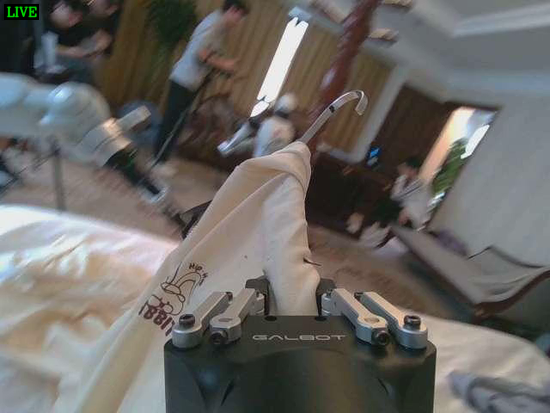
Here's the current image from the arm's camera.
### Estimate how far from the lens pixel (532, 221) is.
about 334 cm

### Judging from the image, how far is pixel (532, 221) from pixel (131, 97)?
about 515 cm

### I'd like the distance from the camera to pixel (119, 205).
about 237 cm

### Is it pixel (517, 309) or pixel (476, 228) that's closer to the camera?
pixel (517, 309)

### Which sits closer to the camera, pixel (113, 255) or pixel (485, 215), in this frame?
pixel (113, 255)

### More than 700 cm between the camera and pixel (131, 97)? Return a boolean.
false

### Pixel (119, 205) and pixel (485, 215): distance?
about 384 cm

